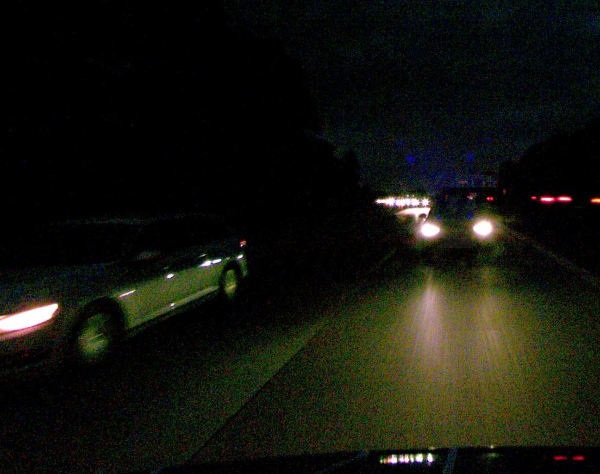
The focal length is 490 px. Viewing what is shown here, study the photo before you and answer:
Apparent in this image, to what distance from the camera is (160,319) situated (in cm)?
637

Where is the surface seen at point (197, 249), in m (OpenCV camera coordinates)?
(-1.32, 0.16, 7.56)

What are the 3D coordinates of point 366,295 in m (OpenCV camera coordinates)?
(1.12, 1.01, 8.56)

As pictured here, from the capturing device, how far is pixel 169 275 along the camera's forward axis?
6.58 meters

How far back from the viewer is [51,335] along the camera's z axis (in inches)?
207

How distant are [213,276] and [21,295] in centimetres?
234

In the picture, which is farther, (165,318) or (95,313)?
(165,318)

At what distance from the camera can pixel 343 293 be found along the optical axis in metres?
8.99

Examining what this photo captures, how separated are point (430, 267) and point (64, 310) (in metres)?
7.63

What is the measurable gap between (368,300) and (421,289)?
116cm

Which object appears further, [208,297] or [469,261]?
[469,261]

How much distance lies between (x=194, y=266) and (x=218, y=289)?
0.70 metres

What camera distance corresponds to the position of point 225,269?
7862 millimetres

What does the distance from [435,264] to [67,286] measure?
8006mm

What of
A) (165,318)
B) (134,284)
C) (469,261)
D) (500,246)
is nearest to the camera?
(134,284)

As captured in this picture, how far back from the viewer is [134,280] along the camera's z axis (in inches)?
237

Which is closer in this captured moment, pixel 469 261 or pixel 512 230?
pixel 469 261

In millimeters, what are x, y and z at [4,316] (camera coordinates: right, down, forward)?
(-2340, 639, 5133)

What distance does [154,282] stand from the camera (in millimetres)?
6264

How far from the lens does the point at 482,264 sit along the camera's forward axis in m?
11.1

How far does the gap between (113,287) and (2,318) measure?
0.90 m

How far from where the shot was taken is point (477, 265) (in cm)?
1094

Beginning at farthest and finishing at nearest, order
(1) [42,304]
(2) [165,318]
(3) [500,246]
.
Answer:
1. (3) [500,246]
2. (2) [165,318]
3. (1) [42,304]
